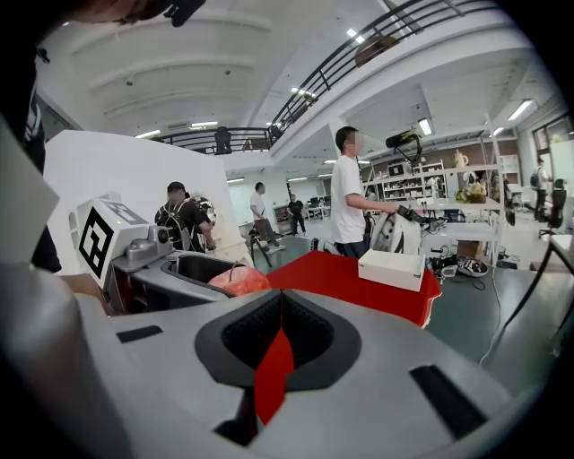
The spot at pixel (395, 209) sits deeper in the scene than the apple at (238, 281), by 0.62 m.
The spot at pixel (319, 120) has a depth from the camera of 2.13 m.
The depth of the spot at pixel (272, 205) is 5.26 m.
